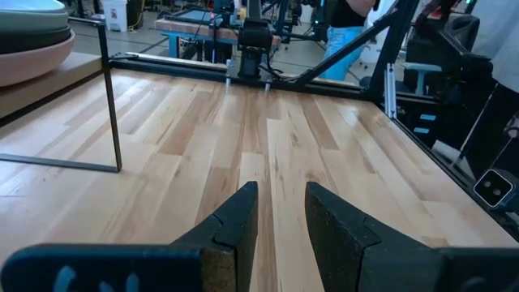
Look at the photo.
Prompt: Which side would I find the black plate at pixel (24, 43) on relative to my fingers, left or right?
Response: Left.

Prompt: Compute the x-y correction (end-effector frame, no approach) needed to point the gripper at the pink plate at pixel (45, 59). Give it in m.
Response: Left: 0.164 m, then up: 0.052 m.

Prompt: Given the gripper's current pointing direction, how far ahead of the fingertips is the black plate at pixel (24, 43), in m?
Response: 0.082 m.

Prompt: Where does the black plate at pixel (24, 43) lie vertically with respect to the gripper's line of approach, according to the wrist camera, in m?
Response: Up: 0.062 m.

